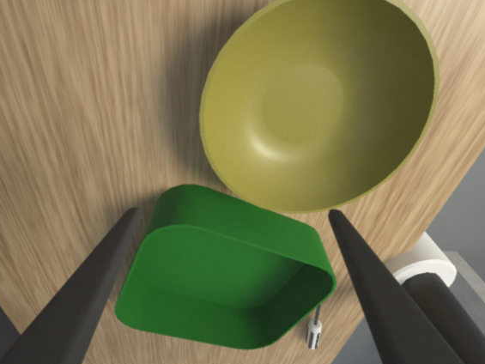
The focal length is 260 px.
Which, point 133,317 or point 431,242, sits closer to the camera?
point 133,317

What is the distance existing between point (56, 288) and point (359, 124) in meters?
0.416

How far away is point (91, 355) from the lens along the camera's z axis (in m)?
0.461

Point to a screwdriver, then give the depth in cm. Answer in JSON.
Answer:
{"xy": [314, 331], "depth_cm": 40.4}

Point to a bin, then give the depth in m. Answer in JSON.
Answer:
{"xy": [222, 271], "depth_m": 0.338}

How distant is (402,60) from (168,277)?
0.331m

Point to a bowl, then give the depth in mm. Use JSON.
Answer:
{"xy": [319, 98], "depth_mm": 213}

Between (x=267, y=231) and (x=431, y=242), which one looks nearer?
(x=267, y=231)

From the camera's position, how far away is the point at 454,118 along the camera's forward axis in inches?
9.16

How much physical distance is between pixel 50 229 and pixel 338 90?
1.059 feet

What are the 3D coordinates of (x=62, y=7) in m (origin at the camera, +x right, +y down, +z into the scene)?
(-0.121, -0.117, 0.173)

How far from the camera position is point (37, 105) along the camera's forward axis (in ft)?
0.689

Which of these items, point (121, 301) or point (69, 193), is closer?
point (69, 193)

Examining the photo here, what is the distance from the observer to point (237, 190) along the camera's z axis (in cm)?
21.2

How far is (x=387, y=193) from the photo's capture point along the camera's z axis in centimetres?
27.8

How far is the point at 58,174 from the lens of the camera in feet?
0.814

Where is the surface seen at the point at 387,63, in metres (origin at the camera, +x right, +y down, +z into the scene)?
(0.102, -0.084, 0.184)

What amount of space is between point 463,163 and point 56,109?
1.233ft

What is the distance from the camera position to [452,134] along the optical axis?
242mm

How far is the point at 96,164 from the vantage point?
244 mm
